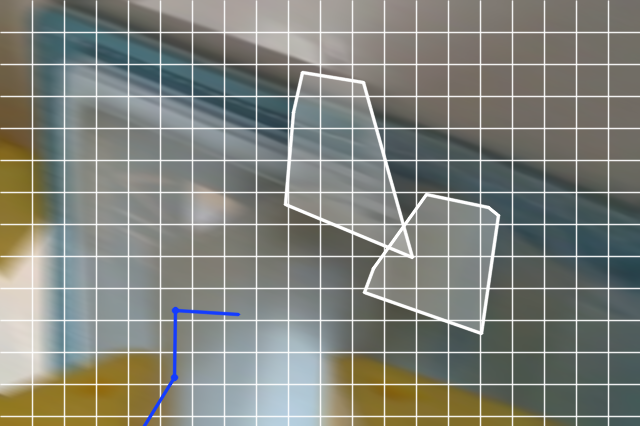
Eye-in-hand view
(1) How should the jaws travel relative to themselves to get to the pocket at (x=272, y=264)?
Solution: Shift 4 mm right, 10 mm up and 14 mm forward.
